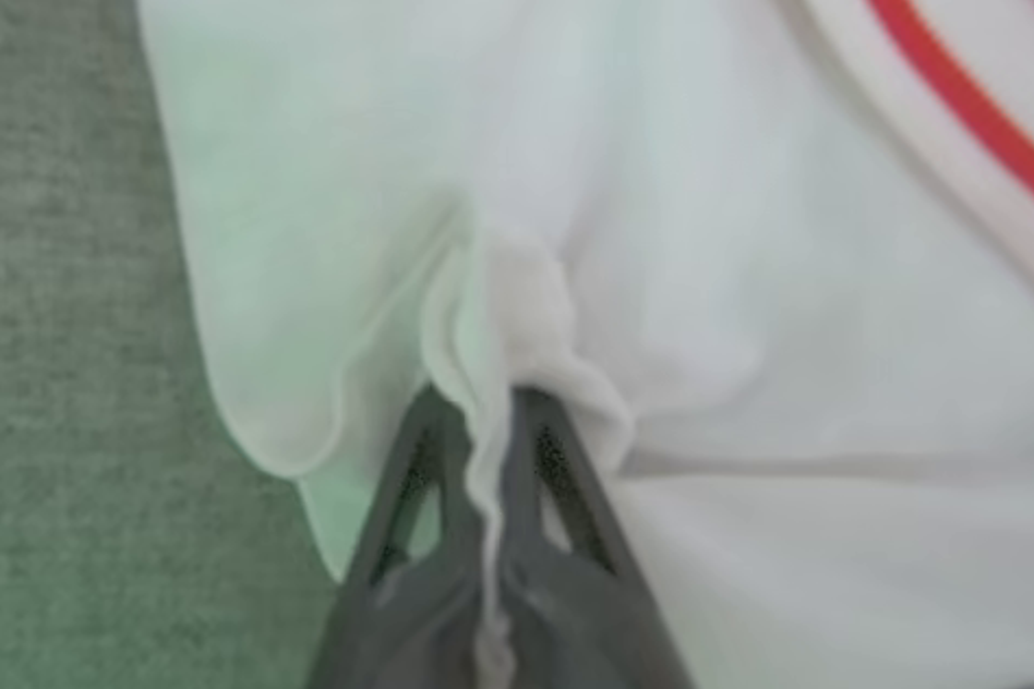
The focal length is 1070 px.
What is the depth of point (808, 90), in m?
0.10
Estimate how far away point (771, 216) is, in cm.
9.6
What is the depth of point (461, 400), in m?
0.09
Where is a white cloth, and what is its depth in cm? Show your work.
Location: (544, 173)
Endpoints: (302, 490), (866, 109)
Span in the image = √((866 - 302)² + (490 - 109)²) = 681 px
Real span ≈ 6.1 cm
Depth = focal length × real span / span in the image = 1070 × 6.1 / 681 = 9.6 cm
